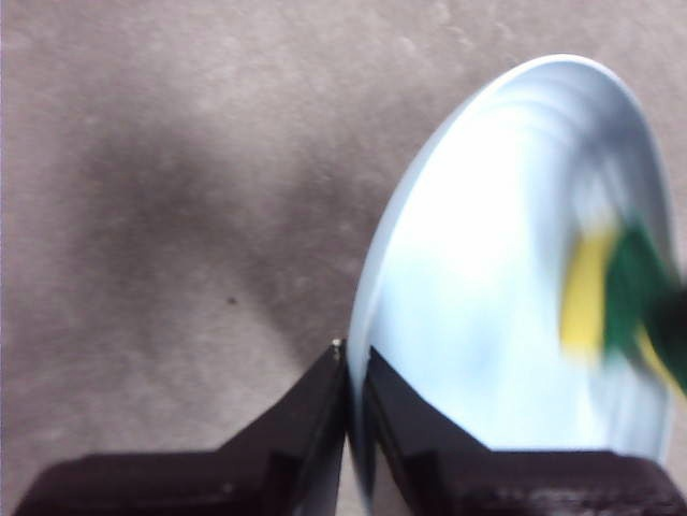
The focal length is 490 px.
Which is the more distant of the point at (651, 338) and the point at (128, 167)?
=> The point at (128, 167).
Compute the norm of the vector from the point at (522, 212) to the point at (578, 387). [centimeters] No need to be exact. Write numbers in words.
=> Eight centimetres.
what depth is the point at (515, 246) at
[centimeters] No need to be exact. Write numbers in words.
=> Eighteen centimetres.
